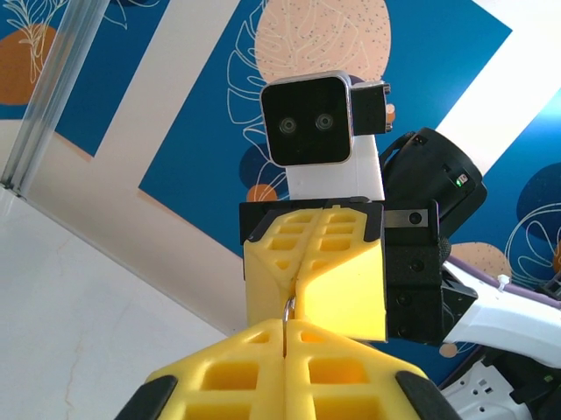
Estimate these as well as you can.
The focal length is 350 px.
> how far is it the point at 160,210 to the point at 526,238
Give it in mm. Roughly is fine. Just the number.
720
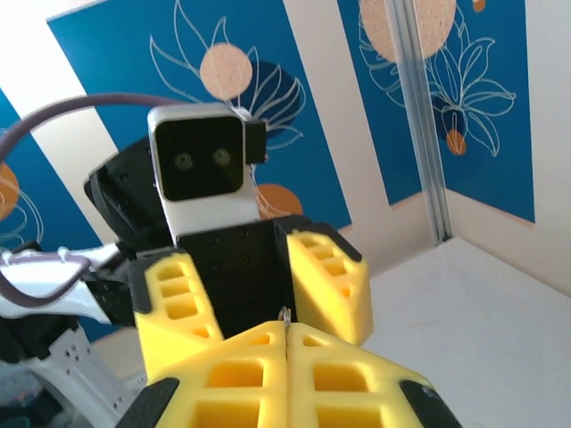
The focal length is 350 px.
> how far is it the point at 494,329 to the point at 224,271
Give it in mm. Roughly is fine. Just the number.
638
